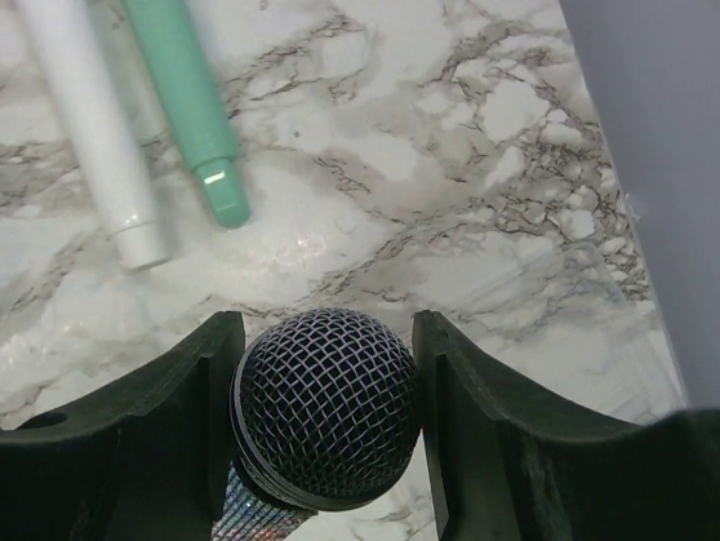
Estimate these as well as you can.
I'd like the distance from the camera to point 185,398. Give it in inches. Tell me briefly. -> It's roughly 3.7 in from the lens.
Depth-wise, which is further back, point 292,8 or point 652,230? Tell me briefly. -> Looks like point 652,230.
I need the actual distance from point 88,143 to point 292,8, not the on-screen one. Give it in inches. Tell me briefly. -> That's roughly 6.1 in.
